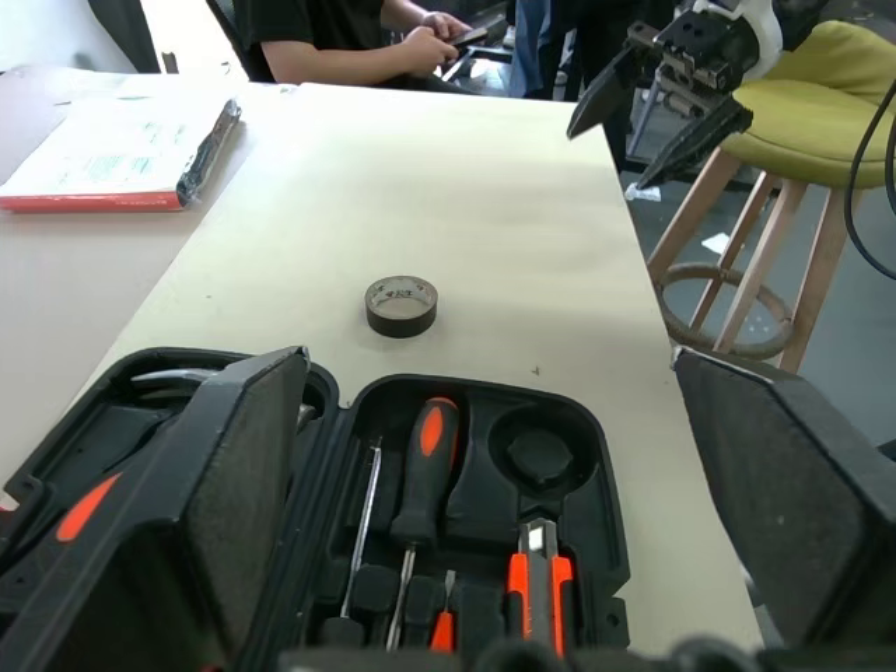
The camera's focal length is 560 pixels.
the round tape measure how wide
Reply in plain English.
Approximately 4.5 centimeters.
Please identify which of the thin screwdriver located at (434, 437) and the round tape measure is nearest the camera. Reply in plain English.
It looks like the thin screwdriver is nearer.
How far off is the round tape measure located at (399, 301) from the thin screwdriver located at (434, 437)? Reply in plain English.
I'd say 11.7 centimeters.
